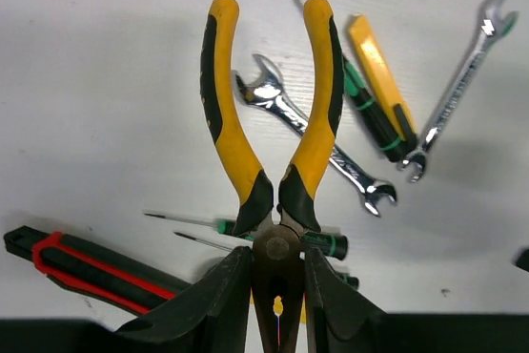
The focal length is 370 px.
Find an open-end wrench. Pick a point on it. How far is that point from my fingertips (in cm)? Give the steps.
Where the fingertips would meet: at (276, 255), depth ≈ 14.9 cm
Open-end wrench: at (493, 28), depth ≈ 27.2 cm
Ahead = object depth − fingertip depth = 27.2 − 14.9 = 12.3 cm
Right of the fingertips ≈ 15.5 cm
Down from the fingertips ≈ -15.4 cm
Distance = √(ahead² + right² + down²) = √(12.3² + 15.5² + (-15.4)²) = 25.1 cm
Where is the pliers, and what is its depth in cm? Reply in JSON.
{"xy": [276, 273], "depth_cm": 13.9}
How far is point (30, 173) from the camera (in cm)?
22.0
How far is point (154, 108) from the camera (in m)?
0.228
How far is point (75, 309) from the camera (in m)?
0.253
